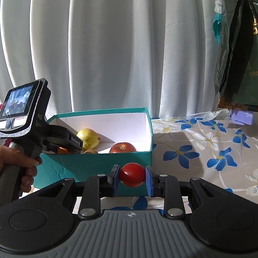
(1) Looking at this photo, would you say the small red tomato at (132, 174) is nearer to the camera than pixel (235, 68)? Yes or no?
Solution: yes
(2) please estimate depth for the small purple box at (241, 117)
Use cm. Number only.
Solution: 36.1
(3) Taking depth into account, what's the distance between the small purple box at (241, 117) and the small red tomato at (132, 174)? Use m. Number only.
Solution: 0.425
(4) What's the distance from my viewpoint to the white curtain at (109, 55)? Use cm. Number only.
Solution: 47.3
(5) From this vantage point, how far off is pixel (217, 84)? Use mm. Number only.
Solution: 366
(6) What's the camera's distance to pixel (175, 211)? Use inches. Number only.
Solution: 2.2
